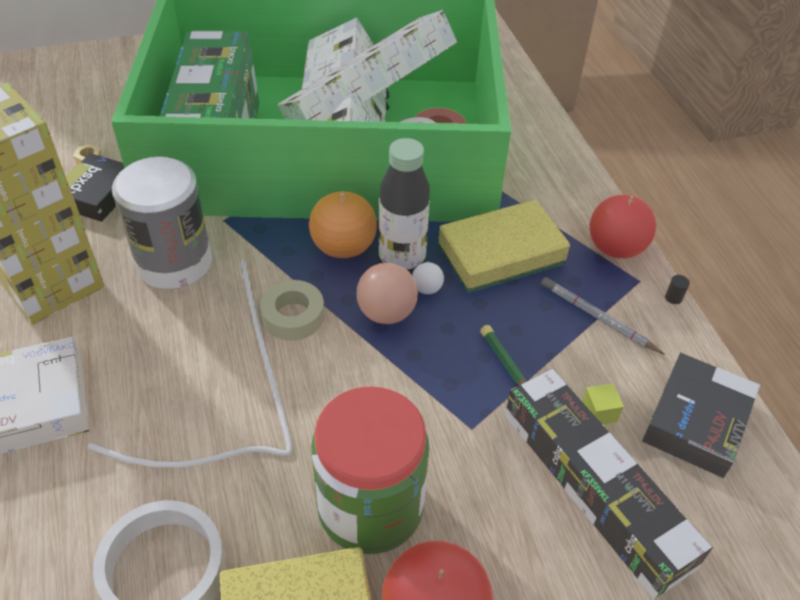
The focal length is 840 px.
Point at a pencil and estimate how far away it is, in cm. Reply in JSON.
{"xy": [503, 355], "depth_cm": 76.3}
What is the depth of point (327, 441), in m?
0.58
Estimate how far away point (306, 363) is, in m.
0.76
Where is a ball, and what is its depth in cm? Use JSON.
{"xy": [428, 278], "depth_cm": 80.0}
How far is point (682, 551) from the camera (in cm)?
61.1
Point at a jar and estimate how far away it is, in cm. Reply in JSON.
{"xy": [370, 468], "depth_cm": 56.6}
